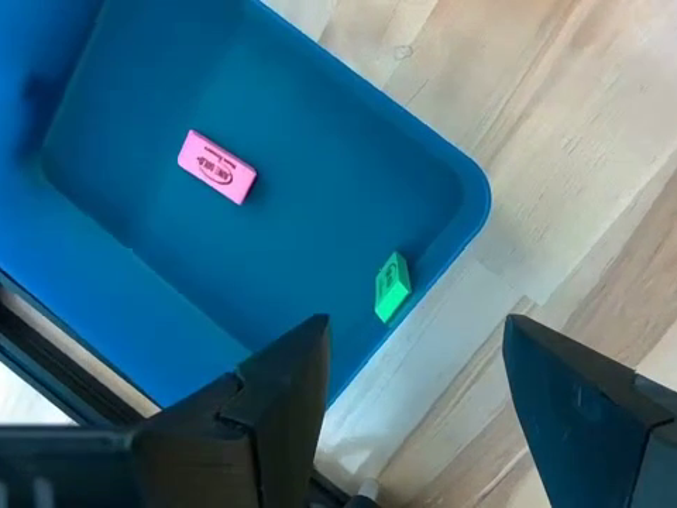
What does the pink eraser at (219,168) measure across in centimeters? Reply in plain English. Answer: Close to 2.2 cm.
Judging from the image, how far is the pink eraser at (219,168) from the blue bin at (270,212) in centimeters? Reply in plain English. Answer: 3.7 cm
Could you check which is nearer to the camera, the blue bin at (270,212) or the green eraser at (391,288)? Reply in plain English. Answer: Pretty sure it's the green eraser.
